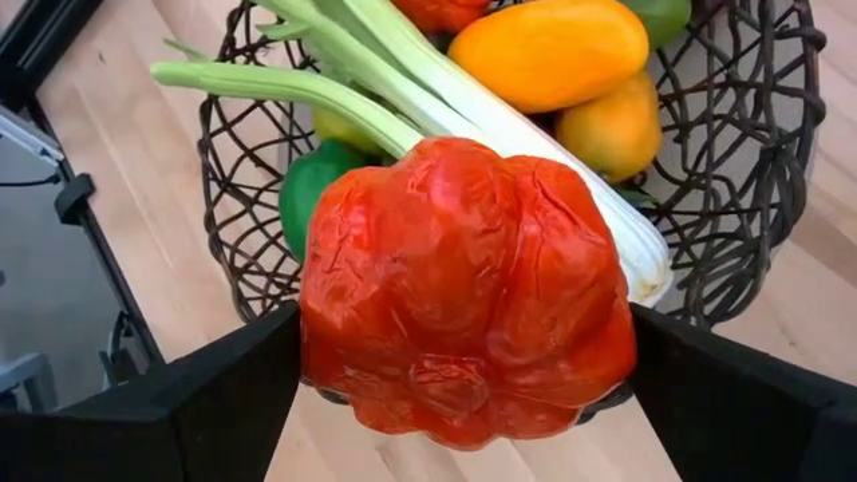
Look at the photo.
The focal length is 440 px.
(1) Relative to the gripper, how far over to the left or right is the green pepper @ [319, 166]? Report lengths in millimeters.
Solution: 75 millimeters left
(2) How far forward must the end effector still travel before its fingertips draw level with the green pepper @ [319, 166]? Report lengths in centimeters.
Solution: about 16.5 centimeters
